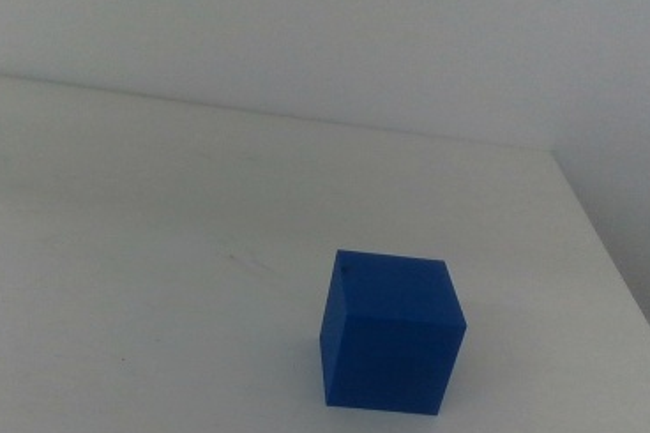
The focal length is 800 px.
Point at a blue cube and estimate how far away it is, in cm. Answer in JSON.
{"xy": [394, 326], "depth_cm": 33.0}
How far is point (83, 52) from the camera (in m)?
0.603
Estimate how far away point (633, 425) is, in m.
0.378
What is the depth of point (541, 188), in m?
0.587
